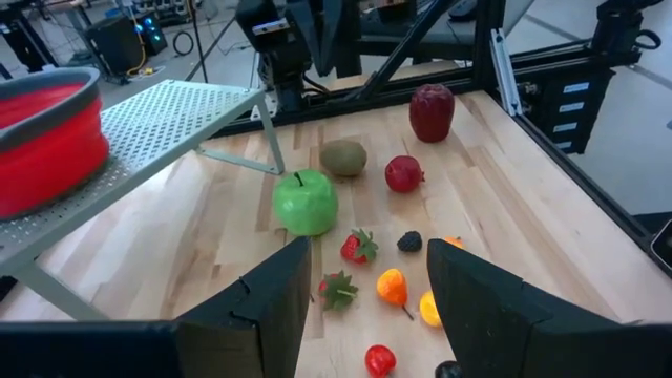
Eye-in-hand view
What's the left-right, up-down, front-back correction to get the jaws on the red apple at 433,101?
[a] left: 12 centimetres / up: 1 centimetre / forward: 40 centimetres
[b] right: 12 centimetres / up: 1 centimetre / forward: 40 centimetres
b
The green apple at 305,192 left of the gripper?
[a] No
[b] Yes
b
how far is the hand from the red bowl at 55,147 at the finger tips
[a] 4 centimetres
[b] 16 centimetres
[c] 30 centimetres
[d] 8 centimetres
c
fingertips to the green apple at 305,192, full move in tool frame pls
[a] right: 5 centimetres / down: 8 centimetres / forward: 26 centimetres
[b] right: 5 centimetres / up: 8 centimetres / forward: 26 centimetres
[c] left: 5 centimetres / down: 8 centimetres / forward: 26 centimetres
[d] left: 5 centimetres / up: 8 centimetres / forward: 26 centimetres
c
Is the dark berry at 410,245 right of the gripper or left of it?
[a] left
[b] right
b
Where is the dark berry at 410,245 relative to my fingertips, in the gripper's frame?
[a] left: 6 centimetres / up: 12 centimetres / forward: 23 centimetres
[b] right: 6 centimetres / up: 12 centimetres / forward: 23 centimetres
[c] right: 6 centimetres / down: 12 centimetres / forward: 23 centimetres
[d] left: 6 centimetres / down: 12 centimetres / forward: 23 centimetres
c
